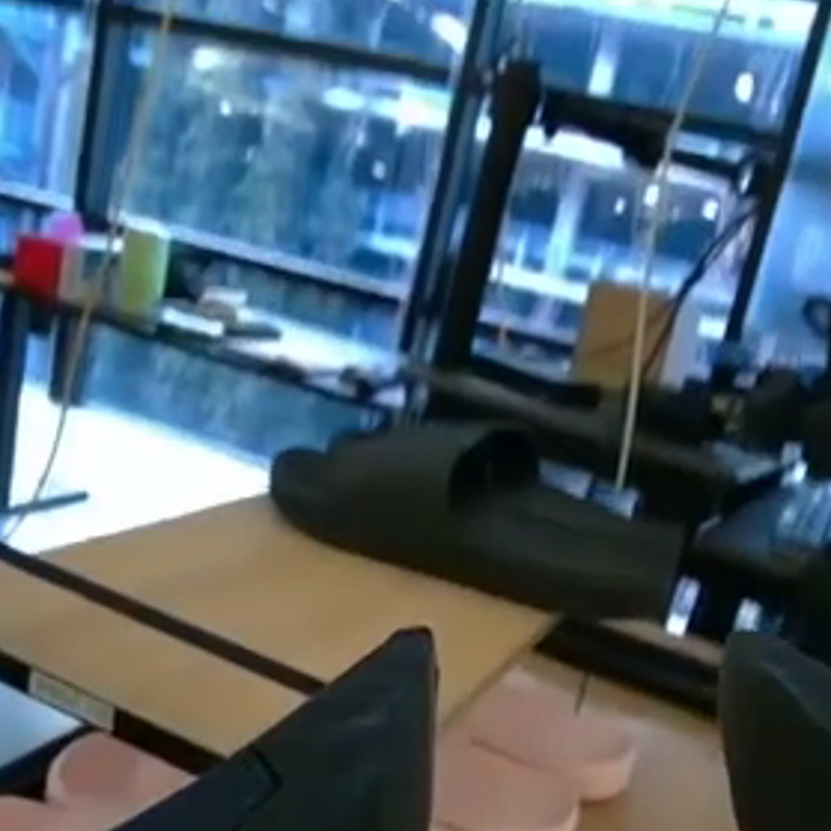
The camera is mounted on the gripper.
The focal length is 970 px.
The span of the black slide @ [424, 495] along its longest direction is 0.224m.
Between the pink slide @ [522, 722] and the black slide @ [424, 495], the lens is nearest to the black slide.
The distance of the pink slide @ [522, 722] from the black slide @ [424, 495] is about 0.217m.
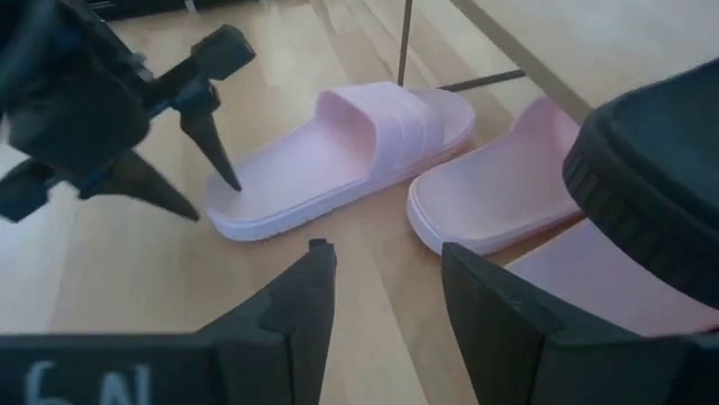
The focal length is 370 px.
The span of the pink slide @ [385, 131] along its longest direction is 0.255m.
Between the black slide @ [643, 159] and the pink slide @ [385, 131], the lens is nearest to the black slide.
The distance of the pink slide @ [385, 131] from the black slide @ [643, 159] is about 0.209m.
